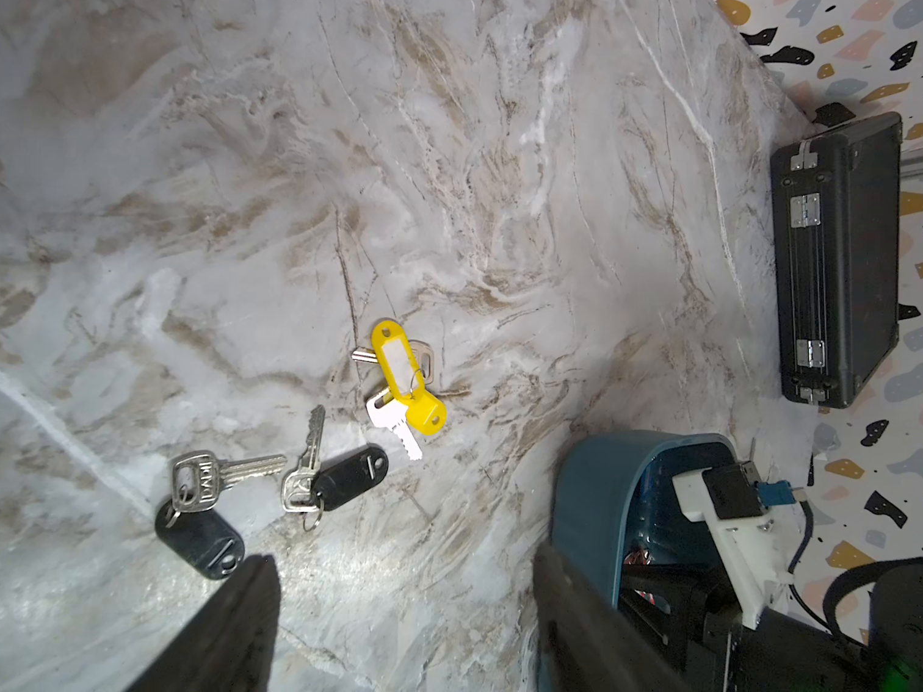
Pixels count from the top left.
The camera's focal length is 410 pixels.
Should an alarm that triggers when the silver key at (298, 482) is left of the gripper in the camera view stay silent? no
If the silver key at (298, 482) switched sides relative to the gripper, would it end up on the camera's left? no
